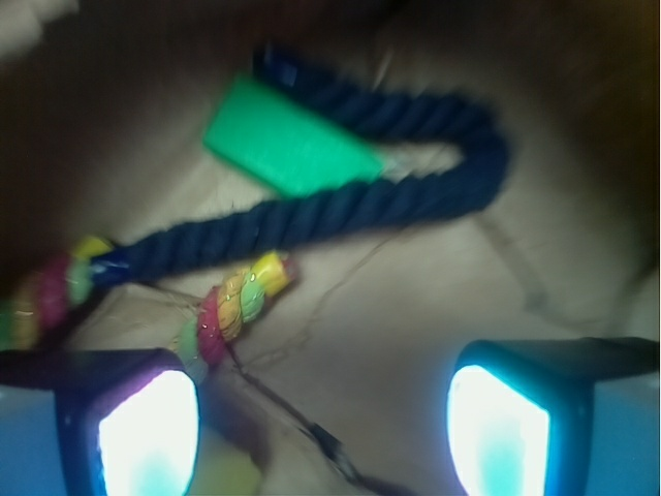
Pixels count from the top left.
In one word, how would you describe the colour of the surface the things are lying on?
Beige

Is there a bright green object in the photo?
Yes, there is a bright green object in the photo.

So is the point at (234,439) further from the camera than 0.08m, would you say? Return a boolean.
true

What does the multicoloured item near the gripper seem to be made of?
Twisted rope or cord

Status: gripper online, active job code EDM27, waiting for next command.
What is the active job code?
The active job code is EDM27.

